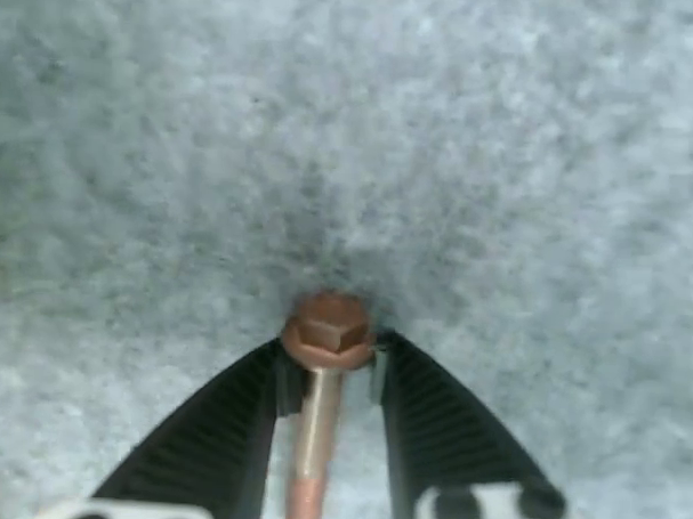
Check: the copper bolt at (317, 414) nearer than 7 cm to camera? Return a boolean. False
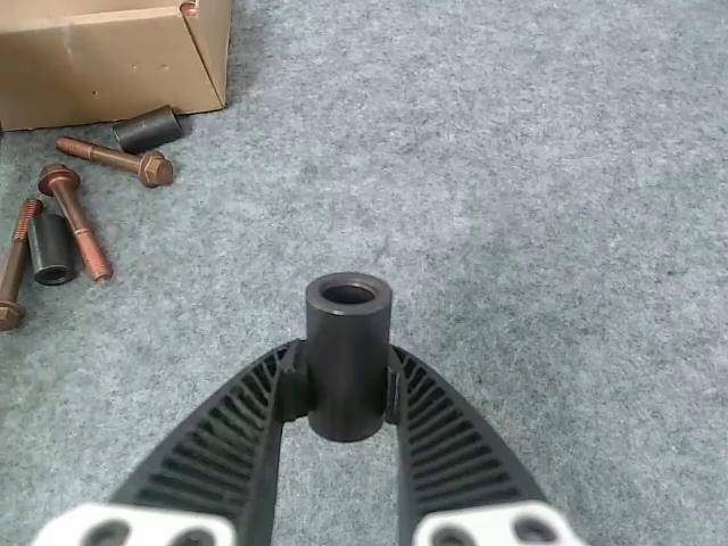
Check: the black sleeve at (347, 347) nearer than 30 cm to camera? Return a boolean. True
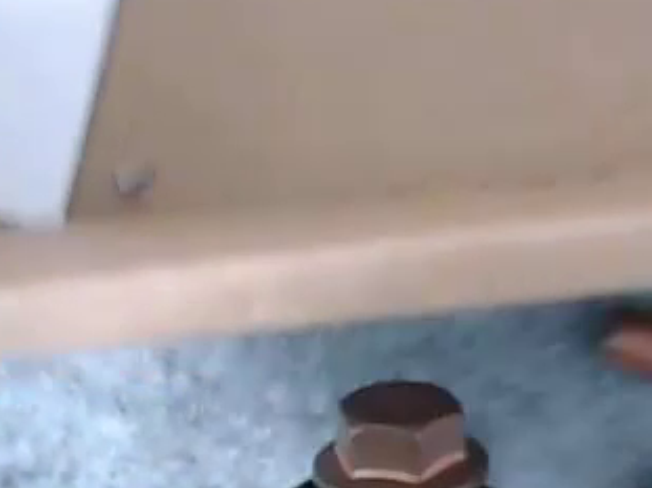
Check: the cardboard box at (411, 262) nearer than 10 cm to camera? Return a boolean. True
